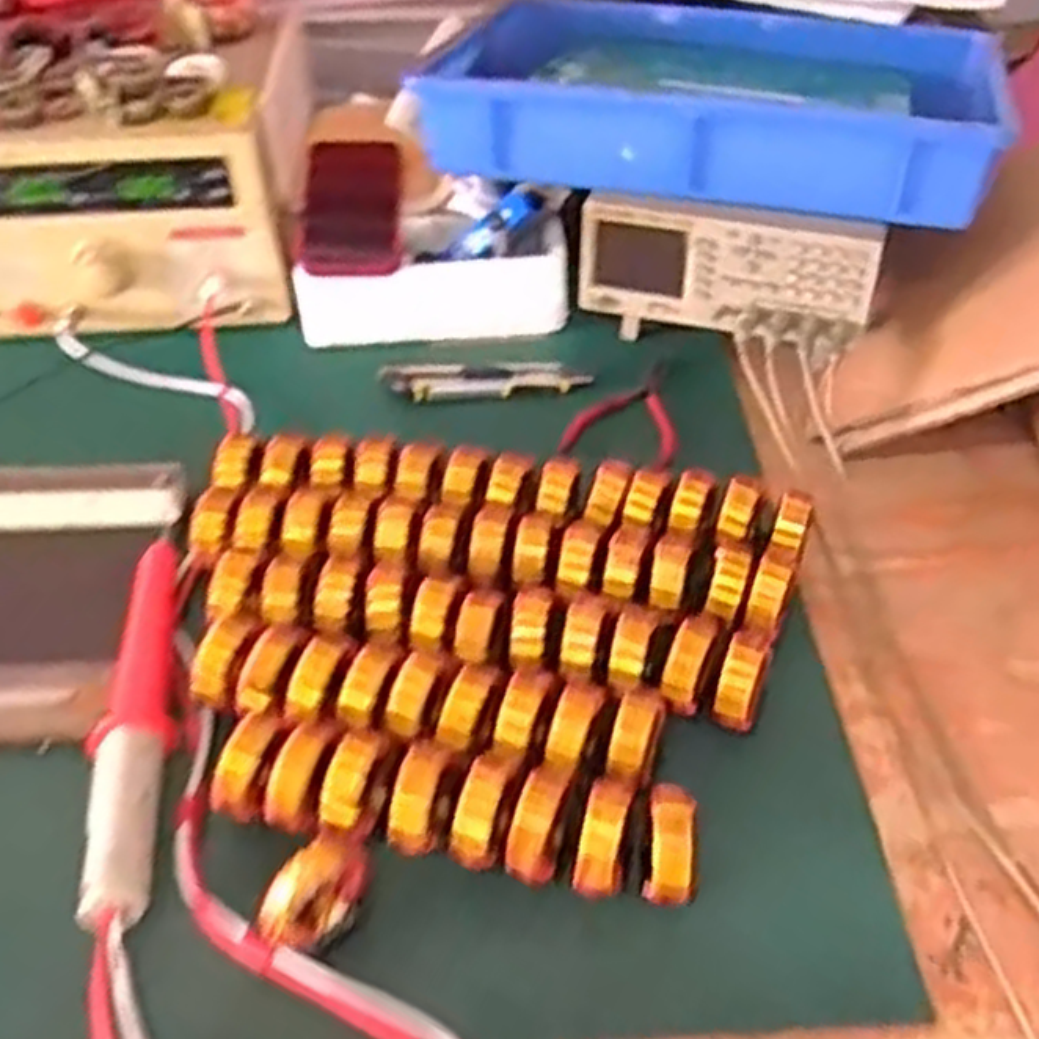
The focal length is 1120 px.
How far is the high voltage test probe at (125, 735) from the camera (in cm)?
62.0
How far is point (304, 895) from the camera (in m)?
0.522
